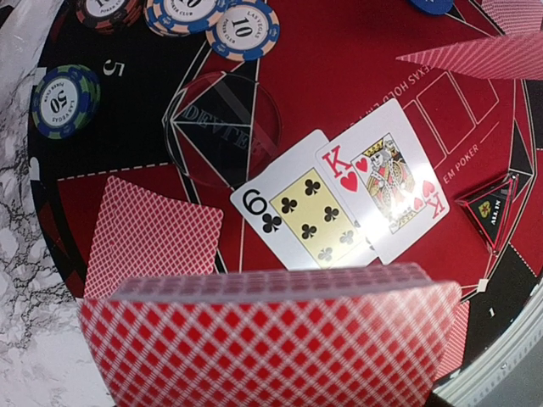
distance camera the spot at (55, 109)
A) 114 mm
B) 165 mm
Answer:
A
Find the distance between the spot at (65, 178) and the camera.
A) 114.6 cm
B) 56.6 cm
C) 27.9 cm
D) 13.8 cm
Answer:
D
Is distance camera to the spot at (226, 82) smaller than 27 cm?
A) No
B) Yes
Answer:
B
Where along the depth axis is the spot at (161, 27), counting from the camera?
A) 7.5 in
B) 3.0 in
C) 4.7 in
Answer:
C
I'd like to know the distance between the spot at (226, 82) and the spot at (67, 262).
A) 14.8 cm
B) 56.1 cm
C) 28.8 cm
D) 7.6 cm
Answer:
A
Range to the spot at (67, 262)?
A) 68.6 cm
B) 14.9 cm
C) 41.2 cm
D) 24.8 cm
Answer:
B
